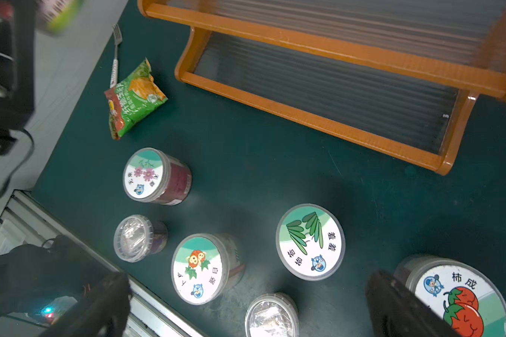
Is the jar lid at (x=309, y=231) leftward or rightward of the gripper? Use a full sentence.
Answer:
Relative to the end effector, the jar lid at (x=309, y=231) falls on the right.
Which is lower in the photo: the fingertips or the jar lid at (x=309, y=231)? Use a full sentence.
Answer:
In the photo, the fingertips appear lower than the jar lid at (x=309, y=231).
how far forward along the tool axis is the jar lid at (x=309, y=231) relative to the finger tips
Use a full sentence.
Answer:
The forward offset of the jar lid at (x=309, y=231) from the gripper's fingertips along the gripper's axis is 175 millimeters.
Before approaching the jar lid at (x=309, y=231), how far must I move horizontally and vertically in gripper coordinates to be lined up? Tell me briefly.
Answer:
You'd move 79 millimeters right and 143 millimeters down.
